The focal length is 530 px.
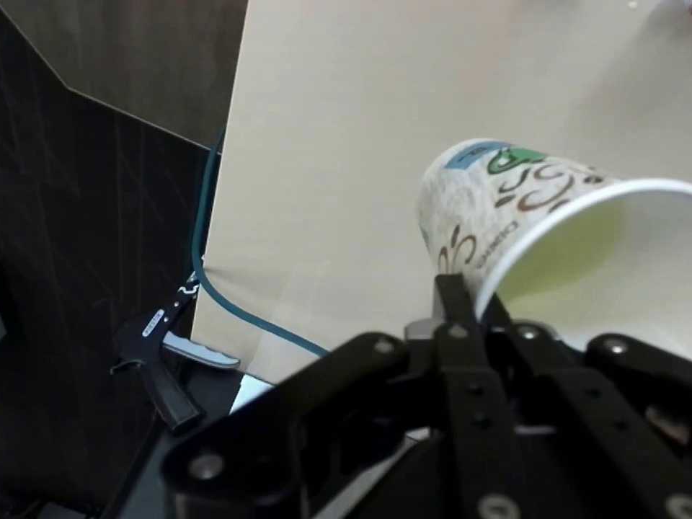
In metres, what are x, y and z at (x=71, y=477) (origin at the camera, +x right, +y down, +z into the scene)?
(-1.885, 1.500, 3.702)

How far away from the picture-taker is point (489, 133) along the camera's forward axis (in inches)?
14.37

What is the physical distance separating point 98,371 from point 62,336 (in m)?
0.273

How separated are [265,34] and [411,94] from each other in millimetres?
106

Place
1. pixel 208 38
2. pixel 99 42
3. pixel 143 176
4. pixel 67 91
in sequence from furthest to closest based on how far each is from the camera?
pixel 143 176, pixel 67 91, pixel 99 42, pixel 208 38

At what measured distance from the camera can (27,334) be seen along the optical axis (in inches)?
100.02

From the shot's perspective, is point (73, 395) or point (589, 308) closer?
point (589, 308)

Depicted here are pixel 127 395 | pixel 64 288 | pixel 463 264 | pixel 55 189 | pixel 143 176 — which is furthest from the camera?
pixel 127 395

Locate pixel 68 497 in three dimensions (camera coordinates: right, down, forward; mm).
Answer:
(-2049, 1757, 3983)

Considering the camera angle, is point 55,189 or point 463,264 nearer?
point 463,264

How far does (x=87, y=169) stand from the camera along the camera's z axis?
1.691m

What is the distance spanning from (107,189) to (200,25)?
70.1 centimetres

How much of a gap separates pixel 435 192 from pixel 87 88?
5.088 ft

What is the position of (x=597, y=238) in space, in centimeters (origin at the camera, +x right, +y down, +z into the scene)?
(9.4, -0.8, 19.5)

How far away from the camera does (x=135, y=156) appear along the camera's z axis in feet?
5.258

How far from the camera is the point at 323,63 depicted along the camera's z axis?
0.364m

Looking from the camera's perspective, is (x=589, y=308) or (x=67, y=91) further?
(x=67, y=91)

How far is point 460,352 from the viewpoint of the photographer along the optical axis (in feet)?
0.388

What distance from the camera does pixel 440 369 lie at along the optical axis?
107 mm

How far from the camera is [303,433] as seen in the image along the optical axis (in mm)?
94

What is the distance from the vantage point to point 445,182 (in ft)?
0.673

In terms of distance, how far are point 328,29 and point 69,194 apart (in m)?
1.704

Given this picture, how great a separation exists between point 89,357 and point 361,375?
2.793 metres
